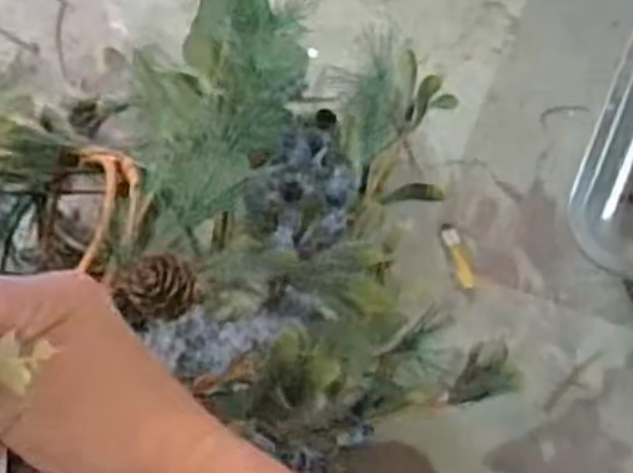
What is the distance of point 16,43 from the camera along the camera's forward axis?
30.89 inches

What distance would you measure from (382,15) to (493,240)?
18.8 cm

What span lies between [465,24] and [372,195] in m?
0.205

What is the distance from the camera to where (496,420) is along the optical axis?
0.636m

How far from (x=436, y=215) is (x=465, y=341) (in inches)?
3.70

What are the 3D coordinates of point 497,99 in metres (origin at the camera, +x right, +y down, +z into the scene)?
(0.133, -0.098, 0.668)

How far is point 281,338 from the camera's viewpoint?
44.4 centimetres

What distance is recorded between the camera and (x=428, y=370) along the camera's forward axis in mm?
652

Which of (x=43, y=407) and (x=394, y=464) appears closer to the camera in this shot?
(x=43, y=407)

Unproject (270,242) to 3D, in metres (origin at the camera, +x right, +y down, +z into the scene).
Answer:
(-0.023, 0.004, 0.493)

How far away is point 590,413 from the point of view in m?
0.620

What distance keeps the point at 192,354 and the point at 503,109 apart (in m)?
0.347

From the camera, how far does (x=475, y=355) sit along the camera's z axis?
0.641 metres

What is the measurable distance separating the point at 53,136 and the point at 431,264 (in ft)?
0.926

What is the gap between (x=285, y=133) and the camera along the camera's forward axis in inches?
20.80

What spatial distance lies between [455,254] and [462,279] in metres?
0.019

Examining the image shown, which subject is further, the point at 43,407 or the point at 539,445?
the point at 539,445

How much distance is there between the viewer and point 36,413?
29.7 cm

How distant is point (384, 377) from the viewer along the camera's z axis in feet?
2.069

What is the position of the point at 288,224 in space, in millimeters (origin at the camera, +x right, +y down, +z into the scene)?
(-14, -5, 496)
